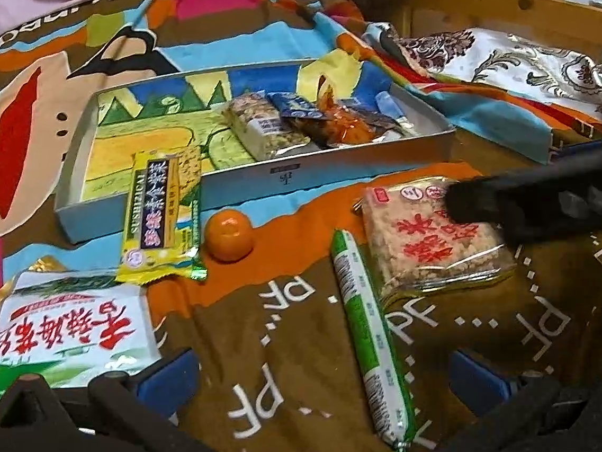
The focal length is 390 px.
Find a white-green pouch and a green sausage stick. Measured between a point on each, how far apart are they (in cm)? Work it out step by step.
White-green pouch: at (66, 328), depth ~ 15.8 cm
Green sausage stick: at (371, 337), depth ~ 17.6 cm
Difference across the image ~ 14.6 cm
Depth difference = 17.6 - 15.8 = 1.8 cm
Total distance = sqrt(difference across the image**2 + depth difference**2) = sqrt(14.6**2 + 1.8**2) = 14.7 cm
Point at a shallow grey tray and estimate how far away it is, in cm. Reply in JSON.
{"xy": [353, 163], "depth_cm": 31.5}
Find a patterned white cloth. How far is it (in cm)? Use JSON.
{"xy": [560, 68], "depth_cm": 40.5}
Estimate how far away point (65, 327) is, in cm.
15.8
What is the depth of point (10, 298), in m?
0.17
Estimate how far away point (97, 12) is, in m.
0.47
